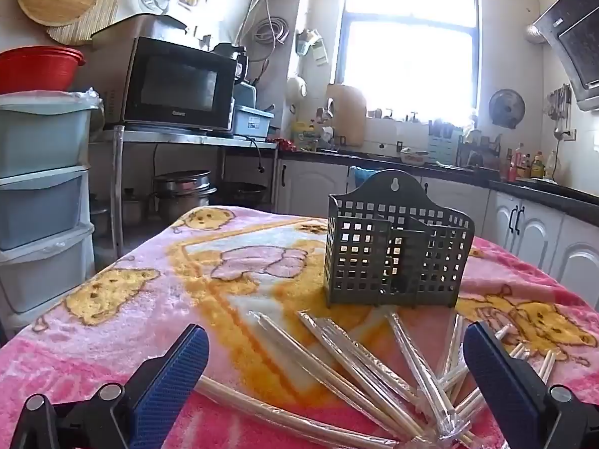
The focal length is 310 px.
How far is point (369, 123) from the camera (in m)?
2.163
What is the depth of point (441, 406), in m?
0.180
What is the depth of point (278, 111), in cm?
193.9
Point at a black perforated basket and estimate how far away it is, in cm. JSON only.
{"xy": [396, 247], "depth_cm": 36.2}
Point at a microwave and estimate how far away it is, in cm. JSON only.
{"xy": [151, 82], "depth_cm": 68.3}
